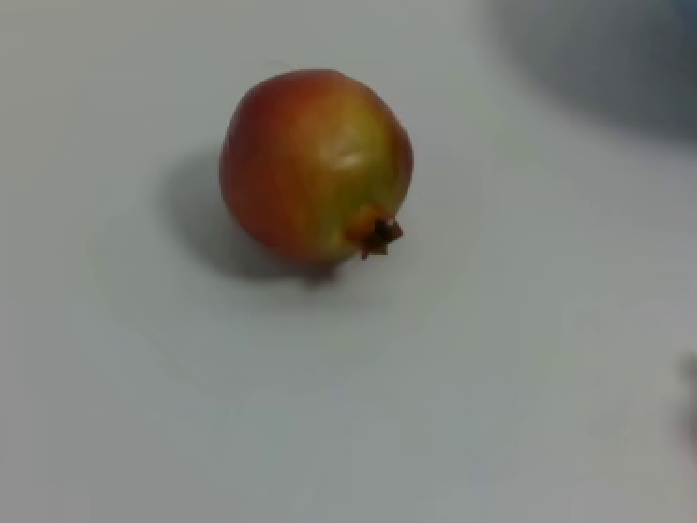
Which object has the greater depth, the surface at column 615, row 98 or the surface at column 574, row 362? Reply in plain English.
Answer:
For the surface at column 615, row 98 versus the surface at column 574, row 362, the deeper object is the surface at column 615, row 98.
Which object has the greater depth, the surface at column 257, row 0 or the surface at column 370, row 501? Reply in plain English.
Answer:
For the surface at column 257, row 0 versus the surface at column 370, row 501, the deeper object is the surface at column 257, row 0.
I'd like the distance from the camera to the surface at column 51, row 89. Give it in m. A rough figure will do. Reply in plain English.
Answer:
The camera's distance to the surface at column 51, row 89 comes out to 0.49 m.
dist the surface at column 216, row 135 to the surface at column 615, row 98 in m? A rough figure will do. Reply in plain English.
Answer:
distance from the surface at column 216, row 135 to the surface at column 615, row 98 is roughly 0.17 m
